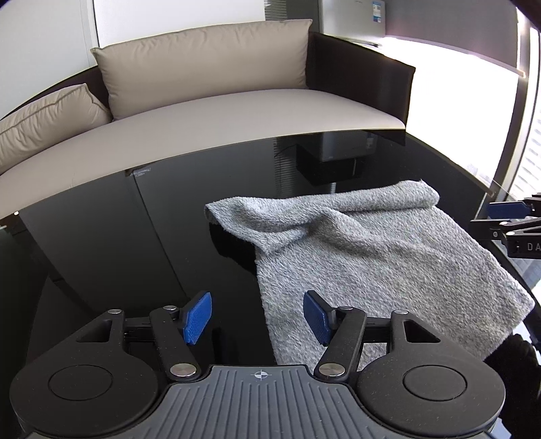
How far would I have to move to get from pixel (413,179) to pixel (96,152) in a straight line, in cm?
~76.1 cm
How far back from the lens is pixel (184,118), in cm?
~70.1 cm
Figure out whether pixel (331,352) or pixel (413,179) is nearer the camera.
pixel (331,352)
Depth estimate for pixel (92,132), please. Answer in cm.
~76.7 cm
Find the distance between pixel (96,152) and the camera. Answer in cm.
~59.0 cm
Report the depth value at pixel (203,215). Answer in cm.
~27.3 cm
